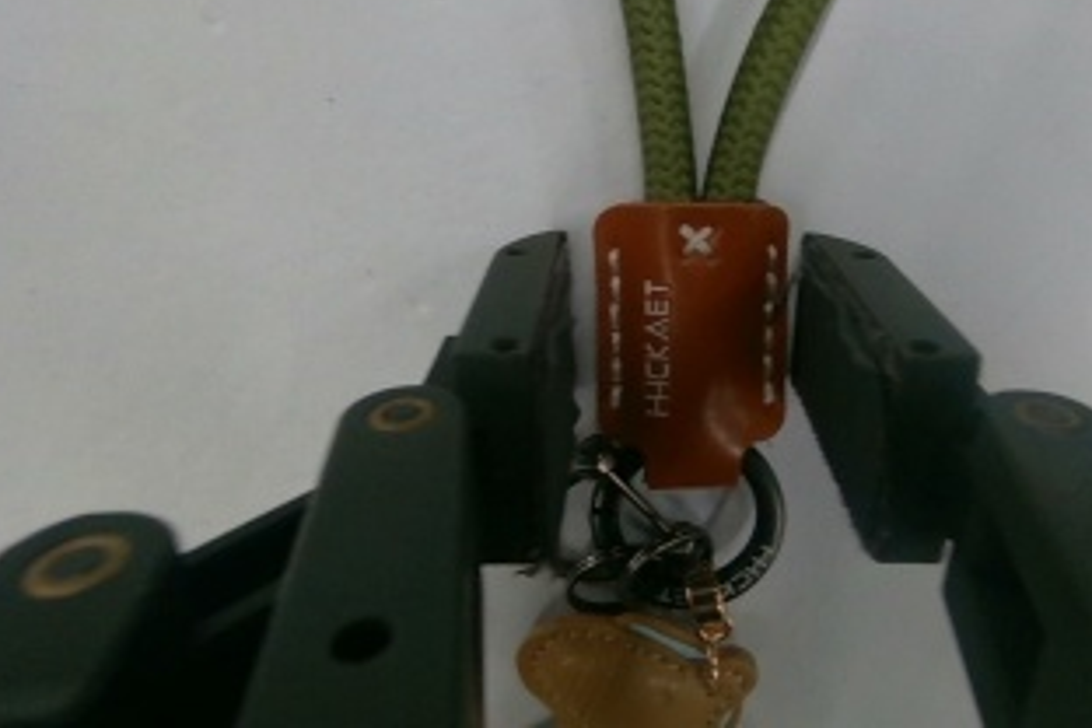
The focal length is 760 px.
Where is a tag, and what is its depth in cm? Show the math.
Position in the image: (691, 257)
Endpoints: (691, 204), (691, 484)
Size in the image = 484 - 204 = 280 px
Physical size ≈ 3.9 cm
Distance = focal length × physical size / size in the image = 760 × 3.9 / 280 = 10.6 cm
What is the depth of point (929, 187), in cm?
11.0
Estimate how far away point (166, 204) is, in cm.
10.5
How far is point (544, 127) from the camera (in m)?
0.106
